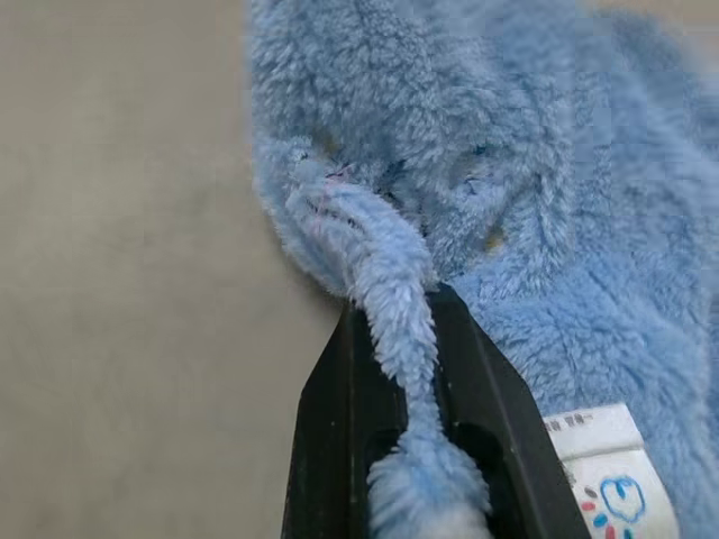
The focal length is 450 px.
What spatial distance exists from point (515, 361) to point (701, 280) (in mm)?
57

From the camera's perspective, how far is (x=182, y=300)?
4.11 inches

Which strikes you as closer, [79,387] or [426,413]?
[426,413]

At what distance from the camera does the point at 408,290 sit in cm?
6.9

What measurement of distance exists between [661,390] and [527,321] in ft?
0.097

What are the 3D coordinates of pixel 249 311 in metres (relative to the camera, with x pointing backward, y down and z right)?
(-0.105, 0.010, -0.024)

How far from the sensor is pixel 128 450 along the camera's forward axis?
92 millimetres

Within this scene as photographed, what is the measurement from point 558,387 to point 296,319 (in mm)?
58

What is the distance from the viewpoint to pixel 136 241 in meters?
0.107

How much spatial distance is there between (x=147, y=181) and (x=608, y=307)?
11.3 centimetres

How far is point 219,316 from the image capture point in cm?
10.4

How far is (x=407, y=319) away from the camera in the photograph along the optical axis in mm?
65

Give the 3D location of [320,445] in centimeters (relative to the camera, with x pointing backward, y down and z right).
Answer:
(-5.8, 2.3, -0.4)

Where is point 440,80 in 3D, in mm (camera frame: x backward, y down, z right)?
(-96, -41, 19)

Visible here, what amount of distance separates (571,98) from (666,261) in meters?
0.046

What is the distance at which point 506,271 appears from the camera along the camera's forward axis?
0.324ft

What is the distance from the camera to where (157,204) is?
11.0cm

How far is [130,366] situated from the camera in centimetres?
9.8

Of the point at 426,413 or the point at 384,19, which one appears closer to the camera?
the point at 426,413

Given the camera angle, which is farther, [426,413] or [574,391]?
[574,391]
